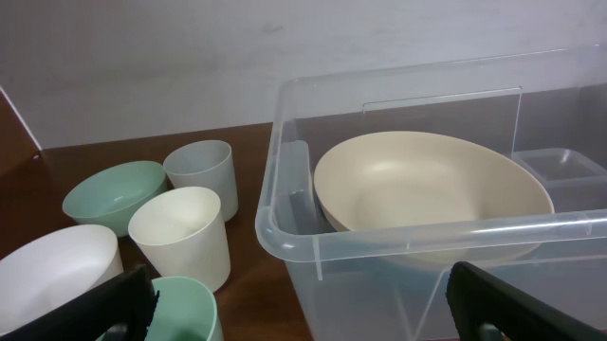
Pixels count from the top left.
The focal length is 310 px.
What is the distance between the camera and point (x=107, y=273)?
~10.6 inches
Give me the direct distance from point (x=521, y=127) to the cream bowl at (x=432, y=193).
~7.0 inches
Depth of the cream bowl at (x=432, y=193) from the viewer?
~13.0 inches
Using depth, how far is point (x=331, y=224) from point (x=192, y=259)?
~4.8 inches
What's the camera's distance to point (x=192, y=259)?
~10.2 inches
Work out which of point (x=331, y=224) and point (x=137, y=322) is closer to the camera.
point (x=137, y=322)
